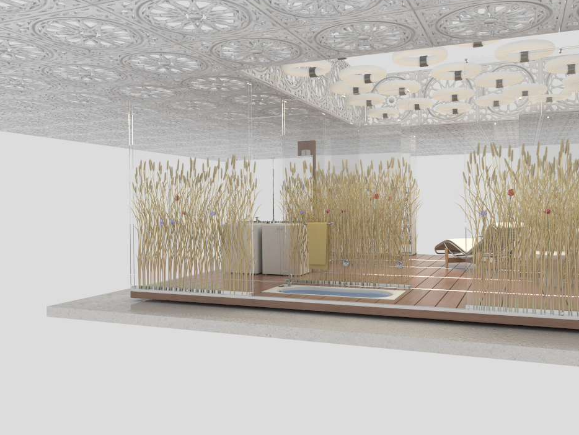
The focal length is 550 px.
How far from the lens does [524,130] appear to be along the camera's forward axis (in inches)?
215

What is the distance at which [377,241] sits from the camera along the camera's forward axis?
24.1ft

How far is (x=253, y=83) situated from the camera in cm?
758

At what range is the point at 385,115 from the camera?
725cm

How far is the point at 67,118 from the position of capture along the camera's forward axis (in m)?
10.4

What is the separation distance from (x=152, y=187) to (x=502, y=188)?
4.30 metres

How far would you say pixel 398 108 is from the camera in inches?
283

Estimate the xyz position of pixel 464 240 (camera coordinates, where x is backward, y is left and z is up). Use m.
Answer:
(-9.39, -2.99, -0.39)

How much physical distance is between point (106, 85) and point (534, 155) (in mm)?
5560

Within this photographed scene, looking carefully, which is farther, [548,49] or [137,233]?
[137,233]

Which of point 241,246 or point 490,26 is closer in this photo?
point 490,26

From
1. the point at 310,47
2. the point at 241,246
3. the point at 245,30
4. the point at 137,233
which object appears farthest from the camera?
the point at 137,233

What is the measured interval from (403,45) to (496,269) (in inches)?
99.6

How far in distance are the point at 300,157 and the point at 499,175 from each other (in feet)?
9.74

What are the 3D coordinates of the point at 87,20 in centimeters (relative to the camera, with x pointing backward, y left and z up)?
(-496, 183, 178)

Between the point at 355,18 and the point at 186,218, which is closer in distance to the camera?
the point at 355,18

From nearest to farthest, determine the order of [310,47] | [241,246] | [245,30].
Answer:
[245,30] → [310,47] → [241,246]

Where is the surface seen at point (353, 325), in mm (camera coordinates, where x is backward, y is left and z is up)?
(-5798, -668, -1134)

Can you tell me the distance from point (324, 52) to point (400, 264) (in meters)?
2.90

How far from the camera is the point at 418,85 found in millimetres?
8986

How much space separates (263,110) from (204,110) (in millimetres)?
3015

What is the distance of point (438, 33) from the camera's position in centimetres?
542

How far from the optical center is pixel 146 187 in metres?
7.25
